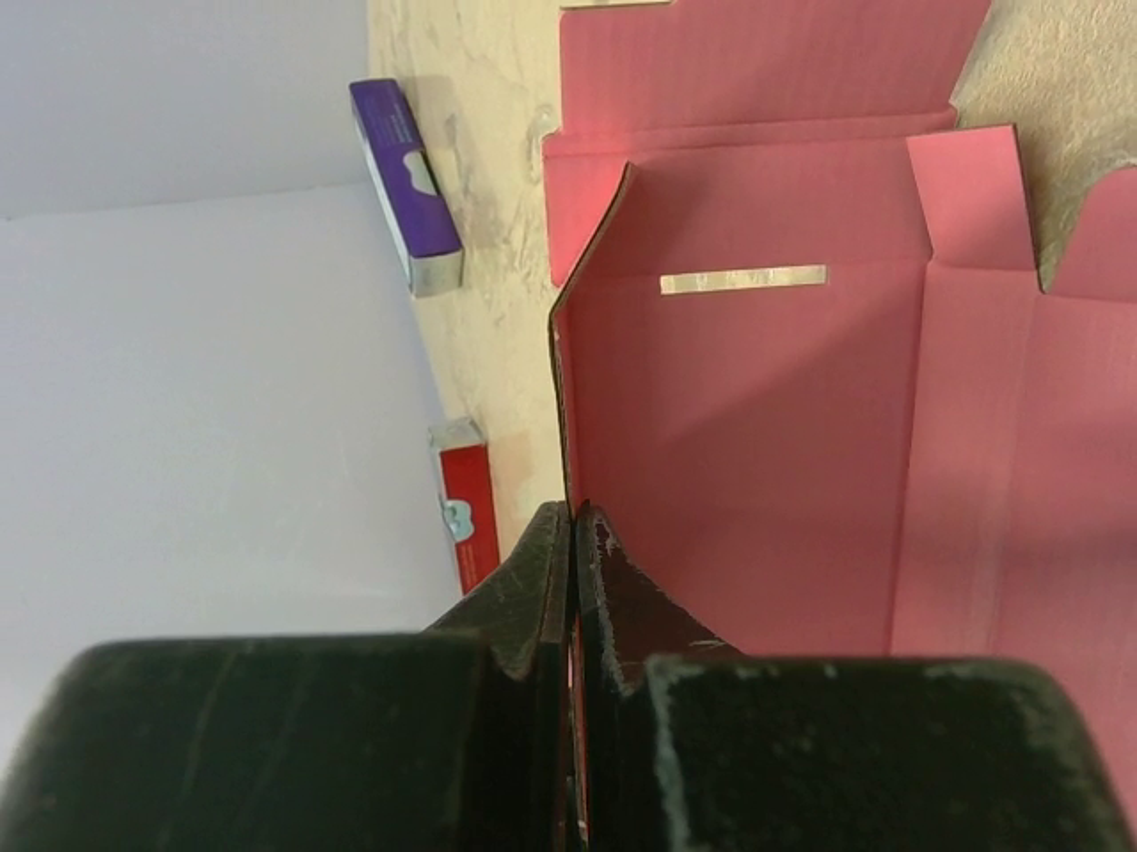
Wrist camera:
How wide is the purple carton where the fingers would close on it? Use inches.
about 1.7 inches
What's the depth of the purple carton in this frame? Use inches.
about 20.4 inches
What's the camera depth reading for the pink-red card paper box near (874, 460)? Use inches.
about 5.8 inches
